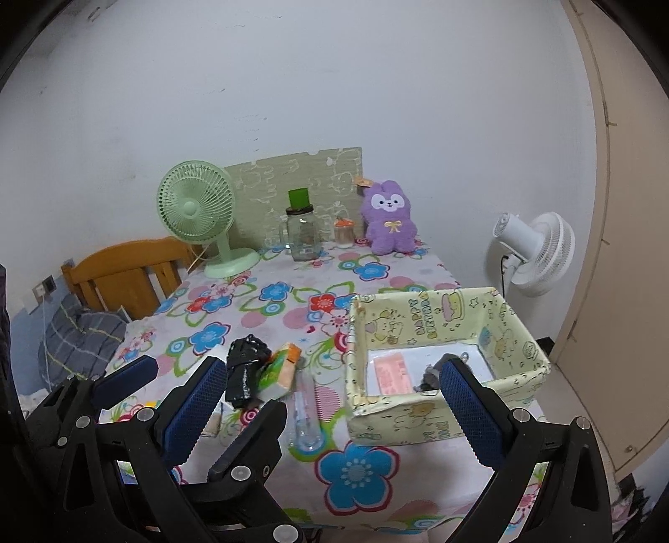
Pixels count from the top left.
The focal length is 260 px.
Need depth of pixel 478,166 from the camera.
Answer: 67.1 centimeters
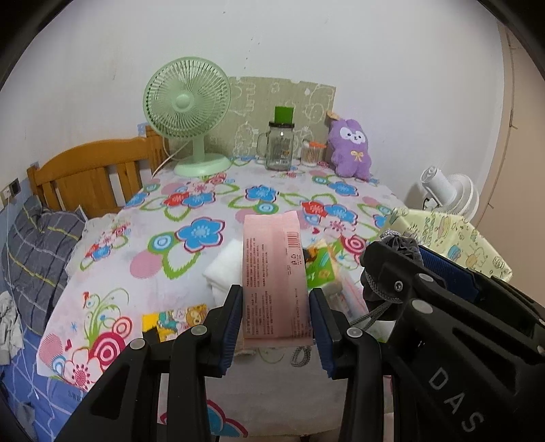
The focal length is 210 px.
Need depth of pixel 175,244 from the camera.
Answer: 30.6 centimeters
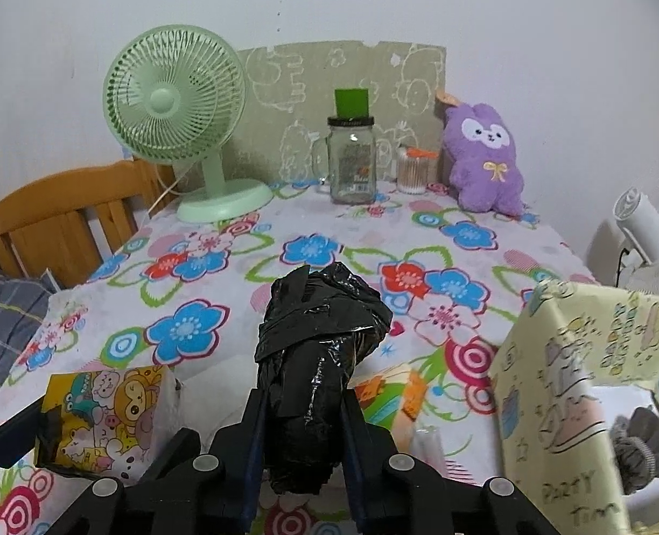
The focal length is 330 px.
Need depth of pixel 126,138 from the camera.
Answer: 40.6 centimeters
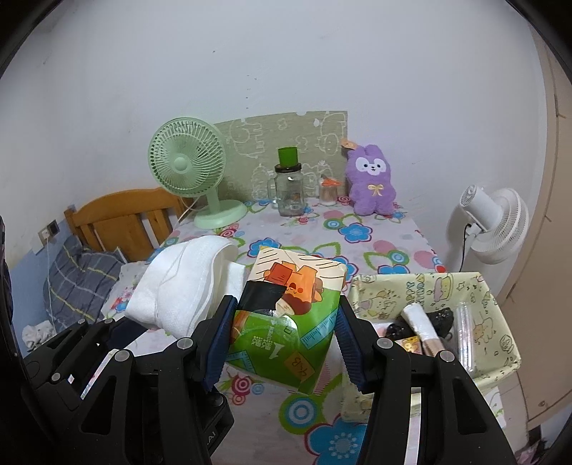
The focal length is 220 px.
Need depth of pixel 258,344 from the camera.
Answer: 9.5 centimeters
